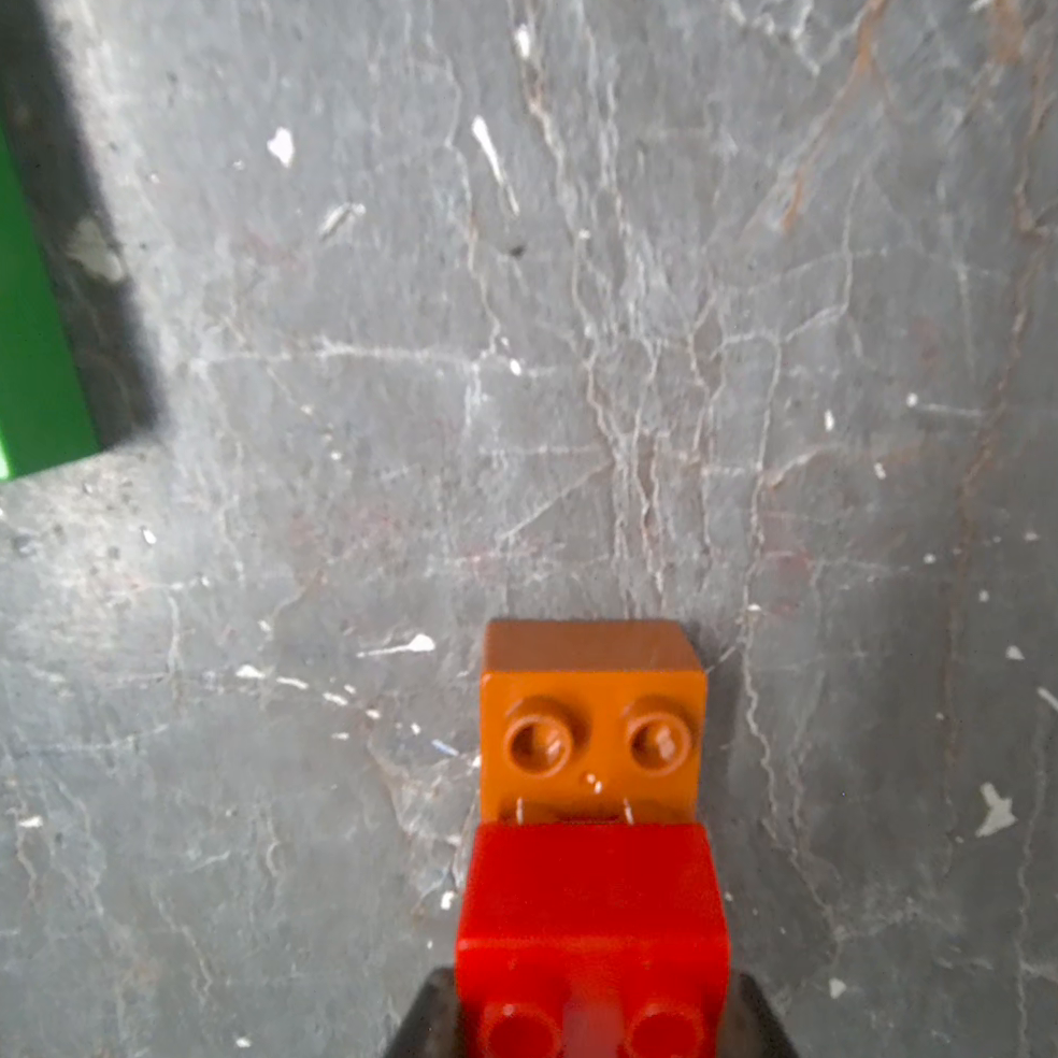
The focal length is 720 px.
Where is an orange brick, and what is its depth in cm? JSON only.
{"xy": [594, 690], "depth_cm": 9.9}
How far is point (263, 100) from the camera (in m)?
0.091
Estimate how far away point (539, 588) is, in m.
0.114
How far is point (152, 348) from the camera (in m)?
0.098
